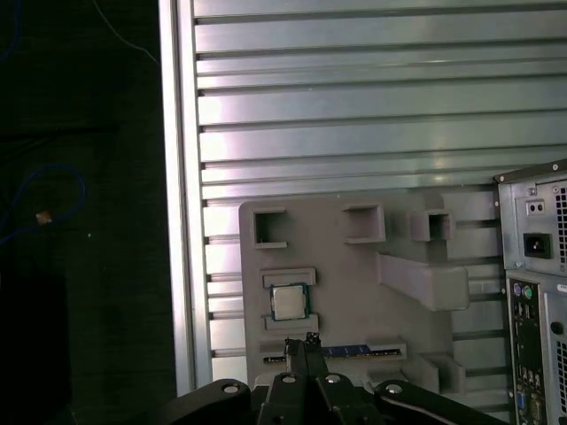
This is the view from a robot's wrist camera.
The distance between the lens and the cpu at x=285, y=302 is thirty-five centimetres.
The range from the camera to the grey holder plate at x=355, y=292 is thirty-seven centimetres.
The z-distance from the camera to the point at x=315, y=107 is thirty-eight centimetres.
